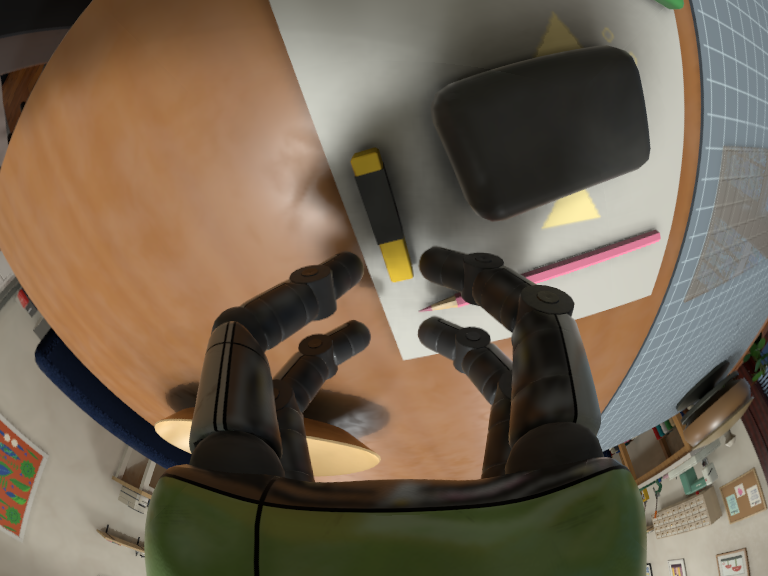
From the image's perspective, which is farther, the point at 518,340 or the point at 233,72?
the point at 233,72

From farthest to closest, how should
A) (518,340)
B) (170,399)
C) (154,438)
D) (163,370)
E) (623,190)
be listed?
(154,438)
(170,399)
(163,370)
(623,190)
(518,340)

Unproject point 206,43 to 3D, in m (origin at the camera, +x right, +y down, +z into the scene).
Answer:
(-0.084, -0.116, 0.084)

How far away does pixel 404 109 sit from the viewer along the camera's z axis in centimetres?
10.5

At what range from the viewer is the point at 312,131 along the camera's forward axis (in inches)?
4.63

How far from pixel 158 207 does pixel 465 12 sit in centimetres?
19.2

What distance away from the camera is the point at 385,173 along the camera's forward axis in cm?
11.4

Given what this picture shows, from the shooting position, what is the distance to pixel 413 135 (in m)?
0.113

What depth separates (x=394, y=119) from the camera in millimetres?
108

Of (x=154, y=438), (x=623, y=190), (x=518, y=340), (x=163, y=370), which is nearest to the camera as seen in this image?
(x=518, y=340)

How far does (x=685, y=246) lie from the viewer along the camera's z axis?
14.3 centimetres

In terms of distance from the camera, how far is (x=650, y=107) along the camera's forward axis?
0.087 meters

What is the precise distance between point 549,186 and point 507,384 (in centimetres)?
7.7

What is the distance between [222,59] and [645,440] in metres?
3.844

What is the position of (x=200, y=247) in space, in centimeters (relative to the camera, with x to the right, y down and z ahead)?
(-11.4, -2.5, 15.4)

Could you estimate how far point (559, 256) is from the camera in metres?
0.149

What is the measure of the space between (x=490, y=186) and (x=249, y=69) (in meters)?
0.119

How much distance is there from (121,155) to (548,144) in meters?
0.223

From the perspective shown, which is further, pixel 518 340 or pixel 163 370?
pixel 163 370

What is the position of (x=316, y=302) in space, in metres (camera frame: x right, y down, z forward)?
(-0.023, 0.005, 0.099)

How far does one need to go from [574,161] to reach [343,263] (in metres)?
0.102

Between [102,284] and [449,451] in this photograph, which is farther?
[449,451]

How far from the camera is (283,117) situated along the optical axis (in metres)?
0.112
